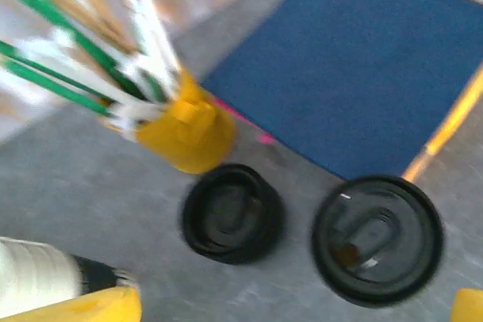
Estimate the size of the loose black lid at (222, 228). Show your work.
Physical size ≈ 8.6 cm
Edge pixels: (198, 254), (266, 181)
Size in the image = √((266 - 198)² + (254 - 181)²) = 100 px
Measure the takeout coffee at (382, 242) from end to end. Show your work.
Physical size ≈ 8.3 cm
Edge pixels: (311, 242), (443, 242)
Size in the image = 443 - 311 = 132 px
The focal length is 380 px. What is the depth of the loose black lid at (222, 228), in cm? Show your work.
Depth = focal length · physical size / size in the image = 380 · 8.6 / 100 = 32.7 cm
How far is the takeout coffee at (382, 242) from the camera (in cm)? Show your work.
Depth = focal length · physical size / size in the image = 380 · 8.3 / 132 = 23.9 cm
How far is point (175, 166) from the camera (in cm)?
42.6
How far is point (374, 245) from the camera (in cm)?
23.6
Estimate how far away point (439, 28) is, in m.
0.341
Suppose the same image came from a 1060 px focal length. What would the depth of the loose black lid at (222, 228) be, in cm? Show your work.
Depth = focal length · physical size / size in the image = 1060 · 8.6 / 100 = 91.2 cm
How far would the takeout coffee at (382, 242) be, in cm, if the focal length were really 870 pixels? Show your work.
Depth = focal length · physical size / size in the image = 870 · 8.3 / 132 = 54.7 cm
